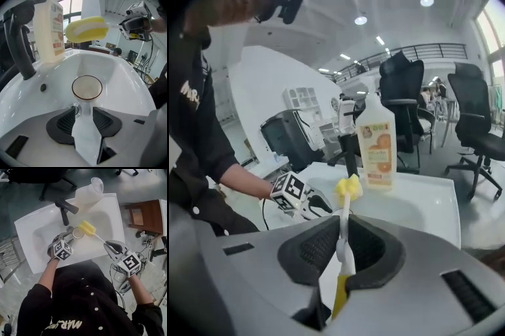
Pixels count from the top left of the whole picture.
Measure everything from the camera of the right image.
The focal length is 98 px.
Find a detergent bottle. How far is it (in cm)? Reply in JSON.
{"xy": [377, 154], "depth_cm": 25.8}
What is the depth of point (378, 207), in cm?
31.9
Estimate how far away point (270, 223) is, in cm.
31.6
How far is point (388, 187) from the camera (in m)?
0.296
